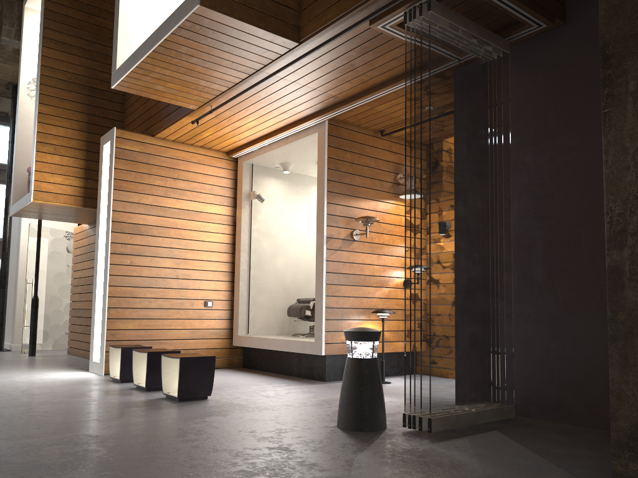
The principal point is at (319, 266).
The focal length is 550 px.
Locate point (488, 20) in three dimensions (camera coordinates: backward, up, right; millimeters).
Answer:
(-4252, 1900, 1303)

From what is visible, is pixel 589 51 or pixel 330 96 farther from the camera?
pixel 330 96

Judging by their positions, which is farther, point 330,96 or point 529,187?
point 330,96

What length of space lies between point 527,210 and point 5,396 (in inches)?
190

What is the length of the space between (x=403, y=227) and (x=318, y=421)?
11.9 ft

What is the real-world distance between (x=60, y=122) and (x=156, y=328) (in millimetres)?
3214

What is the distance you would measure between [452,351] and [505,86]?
217 centimetres

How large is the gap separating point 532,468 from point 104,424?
2.77 m

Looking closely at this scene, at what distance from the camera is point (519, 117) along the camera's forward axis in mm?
4563

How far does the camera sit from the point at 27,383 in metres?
5.85

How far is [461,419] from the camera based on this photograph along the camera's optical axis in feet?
12.4

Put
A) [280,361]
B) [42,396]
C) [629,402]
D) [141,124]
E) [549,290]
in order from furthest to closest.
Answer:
1. [141,124]
2. [280,361]
3. [42,396]
4. [549,290]
5. [629,402]

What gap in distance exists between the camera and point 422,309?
3.72 meters

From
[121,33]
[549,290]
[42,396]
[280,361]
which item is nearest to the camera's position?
[549,290]

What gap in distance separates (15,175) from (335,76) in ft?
19.3

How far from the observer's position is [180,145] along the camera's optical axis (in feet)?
24.5

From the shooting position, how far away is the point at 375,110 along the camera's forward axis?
243 inches

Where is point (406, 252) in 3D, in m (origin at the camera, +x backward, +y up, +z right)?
(-3.87, 0.10, 0.61)

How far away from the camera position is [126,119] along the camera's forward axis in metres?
8.10

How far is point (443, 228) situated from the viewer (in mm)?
3791

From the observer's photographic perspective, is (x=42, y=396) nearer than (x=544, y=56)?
No

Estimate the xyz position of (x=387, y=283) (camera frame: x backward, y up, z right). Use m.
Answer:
(-6.86, -0.21, 0.85)

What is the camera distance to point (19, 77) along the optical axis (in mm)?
8718
